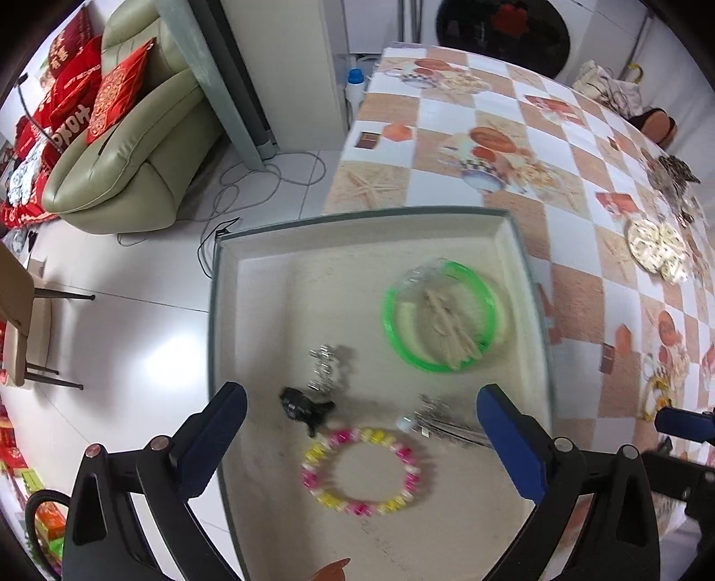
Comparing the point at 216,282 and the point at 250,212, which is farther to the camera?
the point at 250,212

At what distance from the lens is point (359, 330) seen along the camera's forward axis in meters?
0.184

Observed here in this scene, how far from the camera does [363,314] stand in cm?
18.7

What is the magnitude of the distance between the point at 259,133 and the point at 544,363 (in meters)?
1.046

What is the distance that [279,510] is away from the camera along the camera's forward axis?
150mm

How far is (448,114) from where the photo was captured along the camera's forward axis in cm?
24.4

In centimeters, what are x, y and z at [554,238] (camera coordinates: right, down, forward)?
(17.6, -6.0, 19.9)

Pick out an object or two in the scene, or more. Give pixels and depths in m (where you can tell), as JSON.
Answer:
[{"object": "shallow grey-rimmed tray", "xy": [358, 219], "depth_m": 0.177}, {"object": "chair", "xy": [23, 322]}, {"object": "yellow sunflower bracelet", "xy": [655, 393]}, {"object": "silver hair clip", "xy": [440, 420], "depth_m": 0.161}, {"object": "pink-and-yellow bead bracelet", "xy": [362, 469]}, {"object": "green bangle", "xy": [440, 315]}]

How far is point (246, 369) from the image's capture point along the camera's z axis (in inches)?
7.11

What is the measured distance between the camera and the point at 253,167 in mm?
921

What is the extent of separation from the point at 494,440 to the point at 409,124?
28.5cm

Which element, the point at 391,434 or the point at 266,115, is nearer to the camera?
the point at 391,434

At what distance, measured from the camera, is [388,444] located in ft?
0.516

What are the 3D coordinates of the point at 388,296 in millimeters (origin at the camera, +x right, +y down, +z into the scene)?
(18, -5, 174)

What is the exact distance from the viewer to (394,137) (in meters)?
0.235

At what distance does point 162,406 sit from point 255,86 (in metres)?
1.128

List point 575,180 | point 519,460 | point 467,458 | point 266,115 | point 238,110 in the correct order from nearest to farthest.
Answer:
1. point 519,460
2. point 467,458
3. point 575,180
4. point 238,110
5. point 266,115

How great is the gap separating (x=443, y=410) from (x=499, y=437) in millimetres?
84
